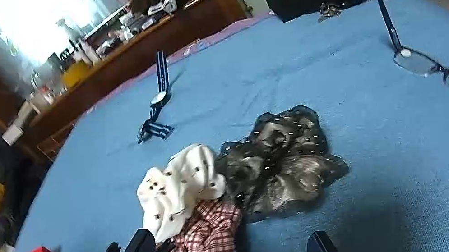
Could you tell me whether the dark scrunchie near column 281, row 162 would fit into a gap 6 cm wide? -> Nope.
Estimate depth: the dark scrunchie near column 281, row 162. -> Roughly 19.9 cm from the viewpoint.
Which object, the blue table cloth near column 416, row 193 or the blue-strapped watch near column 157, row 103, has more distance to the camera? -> The blue-strapped watch is the more distant one.
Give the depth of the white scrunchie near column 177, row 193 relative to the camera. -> 17.6 cm.
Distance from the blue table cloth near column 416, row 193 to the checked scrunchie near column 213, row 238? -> roughly 15.3 cm
